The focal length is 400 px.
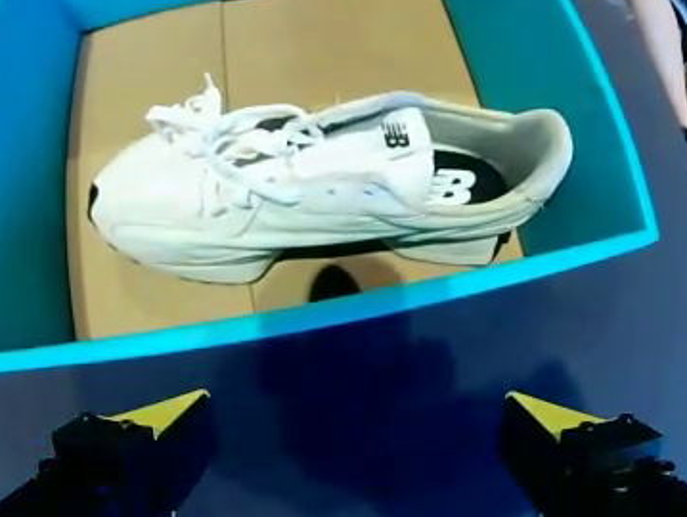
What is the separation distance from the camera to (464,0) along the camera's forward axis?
0.295 metres

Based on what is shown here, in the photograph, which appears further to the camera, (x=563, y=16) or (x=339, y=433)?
(x=339, y=433)

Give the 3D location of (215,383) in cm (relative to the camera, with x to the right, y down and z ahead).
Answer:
(-9.1, 8.8, 26.5)

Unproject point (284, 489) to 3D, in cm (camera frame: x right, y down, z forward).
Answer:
(-4.5, 16.9, 25.9)

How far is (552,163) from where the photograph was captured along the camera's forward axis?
0.608 ft

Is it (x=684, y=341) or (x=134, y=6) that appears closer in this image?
(x=134, y=6)

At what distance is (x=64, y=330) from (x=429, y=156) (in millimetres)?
271

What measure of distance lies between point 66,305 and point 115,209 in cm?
10.6

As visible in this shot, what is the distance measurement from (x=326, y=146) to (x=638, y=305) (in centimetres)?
33.3

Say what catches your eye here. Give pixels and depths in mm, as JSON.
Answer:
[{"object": "white shoe", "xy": [333, 177], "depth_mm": 180}]

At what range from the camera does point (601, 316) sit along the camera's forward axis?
1.009 ft

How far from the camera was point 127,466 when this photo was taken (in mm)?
63

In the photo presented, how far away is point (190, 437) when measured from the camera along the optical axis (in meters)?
0.091

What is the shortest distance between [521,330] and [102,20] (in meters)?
0.460

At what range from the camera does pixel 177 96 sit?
11.24 inches

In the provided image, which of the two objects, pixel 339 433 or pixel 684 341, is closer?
pixel 339 433

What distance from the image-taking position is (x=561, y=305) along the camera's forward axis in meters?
0.304

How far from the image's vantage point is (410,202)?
183 mm
